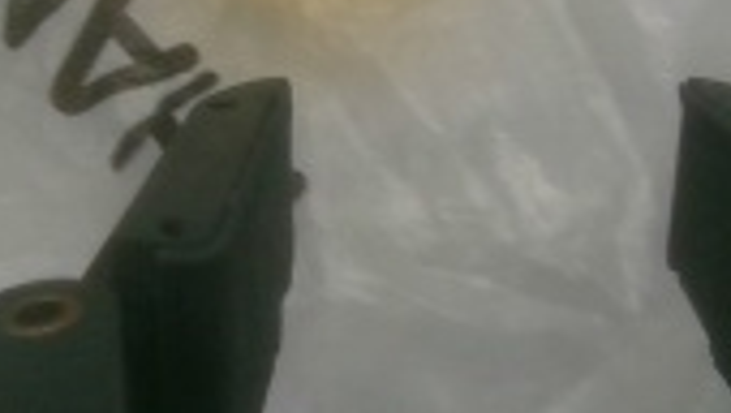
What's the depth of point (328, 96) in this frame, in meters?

About 0.200 m.

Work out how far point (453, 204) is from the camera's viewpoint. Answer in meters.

About 0.192 m.

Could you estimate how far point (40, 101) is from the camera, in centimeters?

About 20.4 cm.

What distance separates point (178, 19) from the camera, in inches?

About 8.2 in.

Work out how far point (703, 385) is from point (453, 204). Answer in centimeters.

About 5.8 cm.

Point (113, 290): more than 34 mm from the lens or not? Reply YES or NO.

YES.

